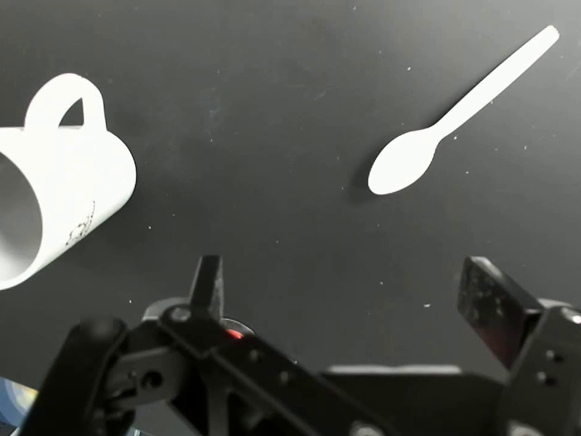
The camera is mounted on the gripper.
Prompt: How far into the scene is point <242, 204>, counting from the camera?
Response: 33.5 centimeters

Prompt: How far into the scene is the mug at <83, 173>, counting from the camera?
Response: 24.7 centimeters

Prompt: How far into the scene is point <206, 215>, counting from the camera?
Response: 34.0 centimeters

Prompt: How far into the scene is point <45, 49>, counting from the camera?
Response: 31.6 centimeters

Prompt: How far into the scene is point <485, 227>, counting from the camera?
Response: 32.5 centimeters

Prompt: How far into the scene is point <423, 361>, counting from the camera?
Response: 36.1 centimeters

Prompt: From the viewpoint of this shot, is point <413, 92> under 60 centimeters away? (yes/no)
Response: yes

